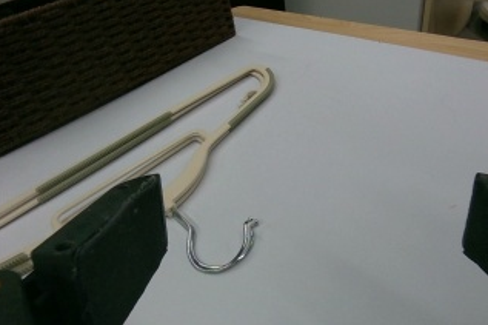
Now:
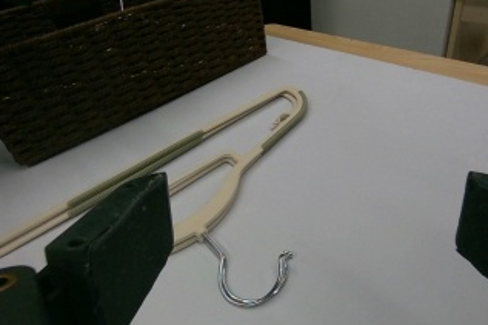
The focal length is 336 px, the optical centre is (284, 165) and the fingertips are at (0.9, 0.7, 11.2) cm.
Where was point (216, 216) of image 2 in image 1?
[184, 191]
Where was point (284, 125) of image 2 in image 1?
[251, 102]
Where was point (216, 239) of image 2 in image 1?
[185, 213]
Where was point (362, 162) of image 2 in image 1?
[327, 133]
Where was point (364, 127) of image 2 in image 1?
[330, 99]
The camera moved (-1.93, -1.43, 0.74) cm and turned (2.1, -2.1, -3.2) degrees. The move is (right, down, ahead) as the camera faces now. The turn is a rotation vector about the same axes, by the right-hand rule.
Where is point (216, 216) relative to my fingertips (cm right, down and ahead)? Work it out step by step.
Match in image 1: (184, 191)
Lens distortion: small
Without the rotation = (184, 191) rotated by (-2.1, 2.1, 3.2) degrees = (195, 198)
Parallax in x = 195 − 216 = -21 px
Pixels from centre = 195 − 284 = -89 px
Depth = (focal length × move right − pixels from centre × move ahead) / parallax = (336 × (-1.93) − (-89) × 0.74) / (-21) = (-648.48 − (-65.86)) / (-21) = -582.62 / (-21) = 27.7 cm
Right of the camera = (x − centre x) × depth / focal length = (216 − 284) × 27.7 / 336 = -5.6 cm
Down from the camera = (y − centre y) × depth / focal length = (216 − 165) × 27.7 / 336 = 4.2 cm
From the fingertips = (right, down, depth) − fingertips = (-5.6, 4.2, 27.7) − (0.9, 0.7, 11.2) = (-6.5, 3.5, 16.5) cm
Between the fingers? no
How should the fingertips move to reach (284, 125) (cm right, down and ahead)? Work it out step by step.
Match in image 1: (251, 102)
Lens distortion: small
Without the rotation = (251, 102) rotated by (-2.1, 2.1, 3.2) degrees = (267, 113)
Parallax in x = 267 − 284 = -17 px
Pixels from centre = 267 − 284 = -17 px
Depth = (focal length × move right − pixels from centre × move ahead) / parallax = (336 × (-1.93) − (-17) × 0.74) / (-17) = (-648.48 − (-12.58)) / (-17) = -635.9 / (-17) = 37.4 cm
Right of the camera = (x − centre x) × depth / focal length = (284 − 284) × 37.4 / 336 = 0.0 cm
Down from the camera = (y − centre y) × depth / focal length = (125 − 165) × 37.4 / 336 = -4.5 cm
From the fingertips = (right, down, depth) − fingertips = (0.0, -4.5, 37.4) − (0.9, 0.7, 11.2) = (-0.9, -5.2, 26.2) cm
Between the fingers? no
